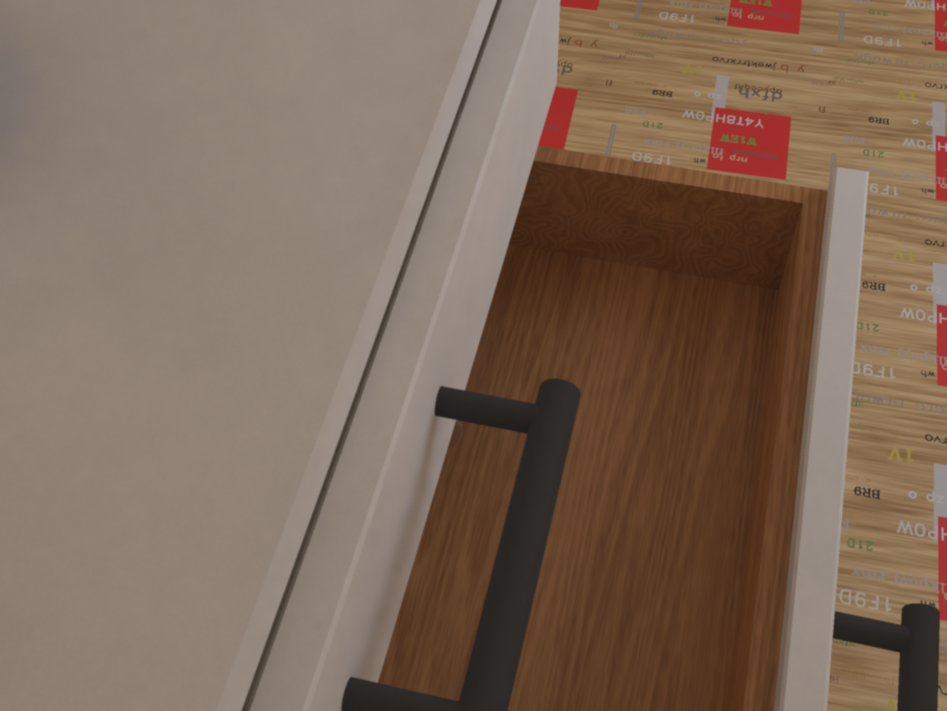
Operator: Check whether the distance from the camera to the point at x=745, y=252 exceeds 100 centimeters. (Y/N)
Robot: N
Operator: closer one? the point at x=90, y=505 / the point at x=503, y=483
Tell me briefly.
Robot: the point at x=90, y=505
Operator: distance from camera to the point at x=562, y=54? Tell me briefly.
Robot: 94.6 centimeters or so.
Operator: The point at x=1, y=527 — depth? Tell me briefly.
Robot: Looks like 24.5 centimeters.
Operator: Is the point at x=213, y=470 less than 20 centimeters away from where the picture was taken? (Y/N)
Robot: N
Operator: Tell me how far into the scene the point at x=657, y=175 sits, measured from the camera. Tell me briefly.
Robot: It's roughly 44.6 centimeters from the lens.
